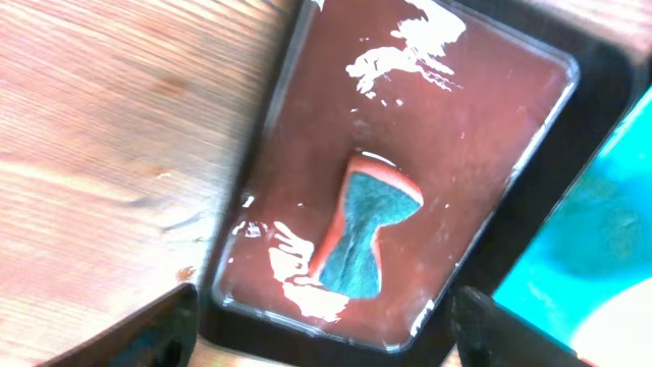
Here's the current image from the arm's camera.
1. From the fingertips, how would one move along the gripper's axes to arrive at the black tray seen at 612,83? Answer in cm.
16.4 centimeters to the right, 4.2 centimeters up and 12.4 centimeters forward.
2. Estimate how far the sponge seen at 381,198 sits to the left or right of the gripper tips. Answer in cm.
Maybe 3.3 centimeters to the right.
